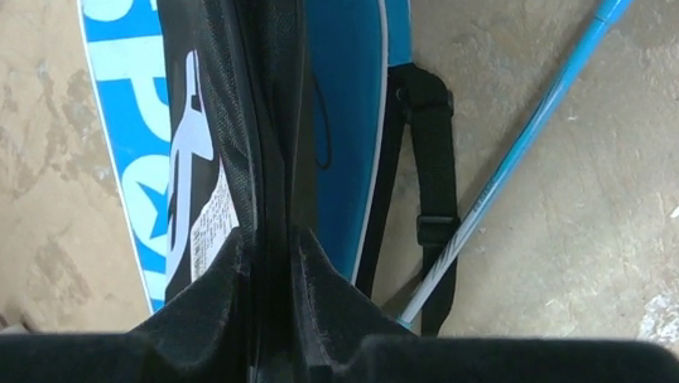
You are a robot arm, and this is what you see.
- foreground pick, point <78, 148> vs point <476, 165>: Point <476, 165>
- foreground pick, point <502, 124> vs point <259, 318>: Point <259, 318>
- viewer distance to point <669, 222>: 255 millimeters
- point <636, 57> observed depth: 236 millimeters
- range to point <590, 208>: 269 millimeters
